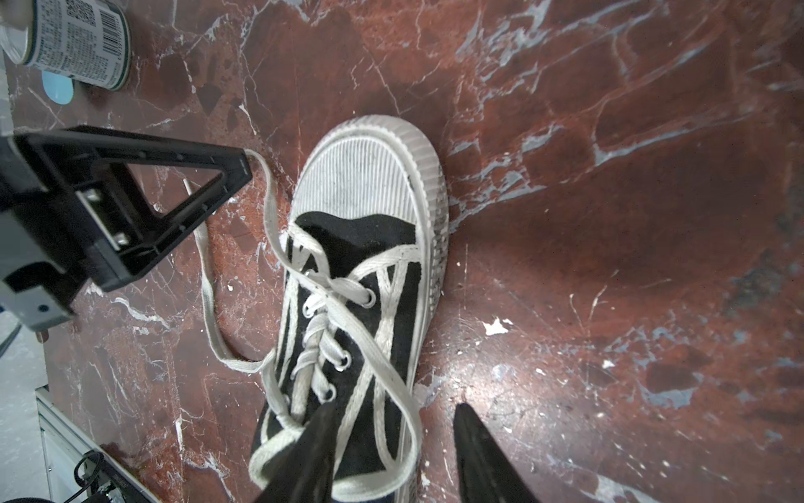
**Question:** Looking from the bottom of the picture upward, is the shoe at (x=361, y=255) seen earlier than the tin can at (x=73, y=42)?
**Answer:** yes

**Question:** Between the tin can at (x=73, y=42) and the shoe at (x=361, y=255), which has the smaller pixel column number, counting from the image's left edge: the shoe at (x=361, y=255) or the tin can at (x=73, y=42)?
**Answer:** the tin can

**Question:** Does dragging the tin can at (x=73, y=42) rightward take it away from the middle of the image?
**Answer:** no

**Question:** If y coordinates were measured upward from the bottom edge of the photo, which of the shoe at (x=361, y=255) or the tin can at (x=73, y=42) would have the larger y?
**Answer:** the tin can

